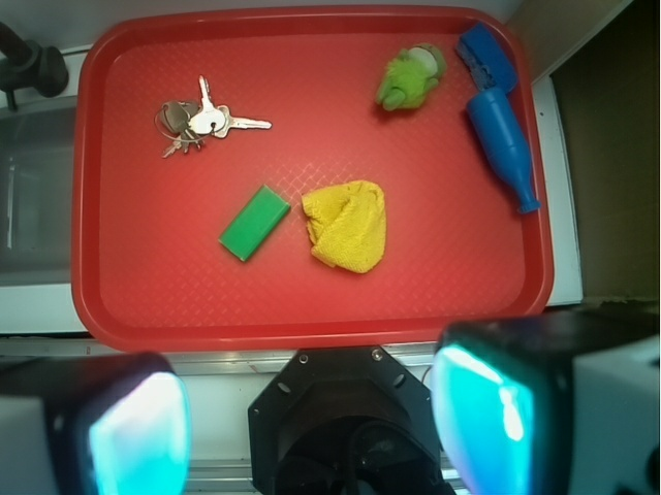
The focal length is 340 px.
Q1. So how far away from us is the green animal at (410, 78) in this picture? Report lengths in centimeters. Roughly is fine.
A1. ~28 cm

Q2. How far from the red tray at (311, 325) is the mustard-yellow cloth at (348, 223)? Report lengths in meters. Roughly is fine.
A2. ~0.09 m

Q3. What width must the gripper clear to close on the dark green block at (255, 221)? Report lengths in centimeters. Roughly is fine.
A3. ~3 cm

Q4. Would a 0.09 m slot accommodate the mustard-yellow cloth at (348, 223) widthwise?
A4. yes

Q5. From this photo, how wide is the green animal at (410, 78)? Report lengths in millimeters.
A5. ~43 mm

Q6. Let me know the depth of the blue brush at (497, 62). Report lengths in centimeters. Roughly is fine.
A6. ~29 cm

